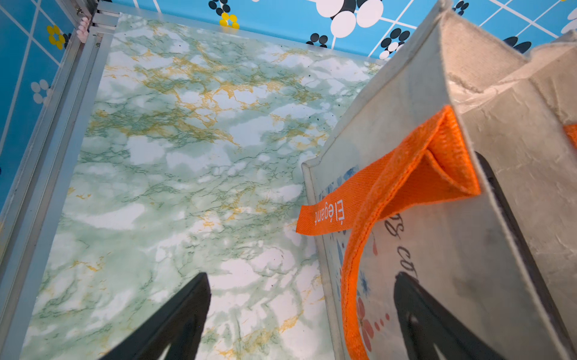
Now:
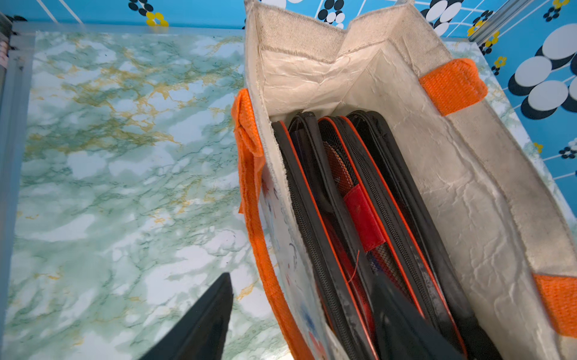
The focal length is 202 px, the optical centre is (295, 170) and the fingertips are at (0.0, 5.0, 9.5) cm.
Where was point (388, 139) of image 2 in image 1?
[495, 184]
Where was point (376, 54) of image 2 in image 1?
[504, 91]
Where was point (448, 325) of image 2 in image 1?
out of view
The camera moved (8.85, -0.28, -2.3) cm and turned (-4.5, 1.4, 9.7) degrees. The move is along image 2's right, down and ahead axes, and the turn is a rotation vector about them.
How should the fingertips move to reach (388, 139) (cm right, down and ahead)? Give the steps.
In image 1: (495, 184)
Lens distortion: small
With the camera's turn undone = (495, 184) rotated by (4.5, -1.4, -9.7) degrees = (484, 135)
Disparity in x = 484 - 388 = 96 px
Pixels from centre = 484 - 295 = 189 px
Depth = (focal length * move right - pixels from centre * move ahead) / disparity = (202 * 8.85 - 189 * (-2.3)) / 96 = (1787.7 - (-434.7)) / 96 = 2222.4 / 96 = 23.2 cm
Right of the camera: about 10.5 cm
Down from the camera: about -3.3 cm
From the fingertips = (right, down, depth) - fingertips = (10.5, -3.3, 23.2) - (0.0, 5.0, 9.5) = (10.5, -8.3, 13.7) cm
If I closed now, would that point be between the fingertips? no
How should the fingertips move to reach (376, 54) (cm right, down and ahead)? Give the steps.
In image 1: (504, 91)
Lens distortion: small
With the camera's turn undone = (504, 91) rotated by (4.5, -1.4, -9.7) degrees = (485, 39)
Disparity in x = 485 - 376 = 109 px
Pixels from centre = 485 - 295 = 190 px
Depth = (focal length * move right - pixels from centre * move ahead) / disparity = (202 * 8.85 - 190 * (-2.3)) / 109 = (1787.7 - (-437)) / 109 = 2224.7 / 109 = 20.4 cm
Right of the camera: about 8.1 cm
Down from the camera: about -10.9 cm
From the fingertips = (right, down, depth) - fingertips = (8.1, -10.9, 20.4) - (0.0, 5.0, 9.5) = (8.1, -15.9, 10.9) cm
If I closed now, would that point be between the fingertips? no
